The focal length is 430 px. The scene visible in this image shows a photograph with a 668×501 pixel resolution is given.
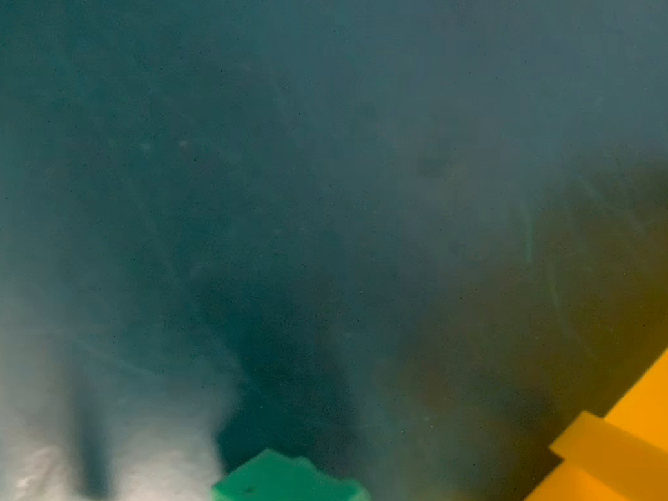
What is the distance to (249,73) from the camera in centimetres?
10.0

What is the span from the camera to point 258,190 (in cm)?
10.3

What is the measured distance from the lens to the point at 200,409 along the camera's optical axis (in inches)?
4.05

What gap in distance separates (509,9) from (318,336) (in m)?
0.087

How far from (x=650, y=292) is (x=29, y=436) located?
17.5 cm

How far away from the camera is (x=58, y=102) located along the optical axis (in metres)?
0.087

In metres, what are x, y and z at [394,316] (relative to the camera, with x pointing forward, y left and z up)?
(0.118, -0.015, -0.017)

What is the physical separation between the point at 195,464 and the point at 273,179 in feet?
0.231

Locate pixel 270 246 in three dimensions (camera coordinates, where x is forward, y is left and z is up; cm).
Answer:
(10.5, 1.6, 0.0)

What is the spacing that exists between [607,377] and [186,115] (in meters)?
0.140

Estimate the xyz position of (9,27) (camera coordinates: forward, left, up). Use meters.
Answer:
(0.083, 0.066, 0.042)

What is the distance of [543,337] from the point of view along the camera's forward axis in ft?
0.439

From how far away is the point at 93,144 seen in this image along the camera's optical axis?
9.0 cm

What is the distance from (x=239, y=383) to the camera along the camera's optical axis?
10.6cm

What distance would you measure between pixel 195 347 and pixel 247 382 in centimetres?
1.6

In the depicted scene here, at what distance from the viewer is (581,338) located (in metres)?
0.138

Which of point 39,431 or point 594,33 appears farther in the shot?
point 594,33

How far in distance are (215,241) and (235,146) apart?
0.021 meters

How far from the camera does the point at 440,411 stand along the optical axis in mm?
126

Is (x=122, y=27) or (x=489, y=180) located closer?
(x=122, y=27)

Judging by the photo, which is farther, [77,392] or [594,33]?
[594,33]
